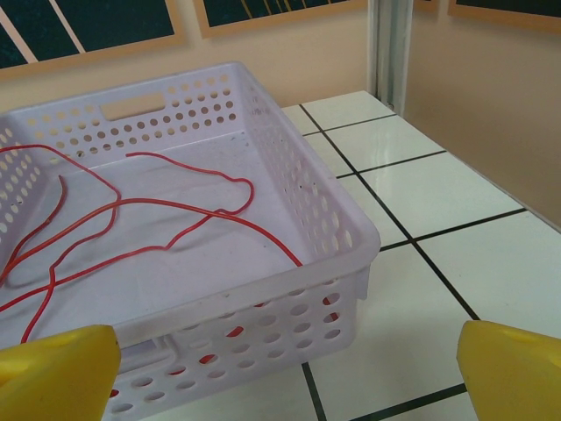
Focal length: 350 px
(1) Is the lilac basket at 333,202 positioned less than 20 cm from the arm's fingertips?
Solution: Yes
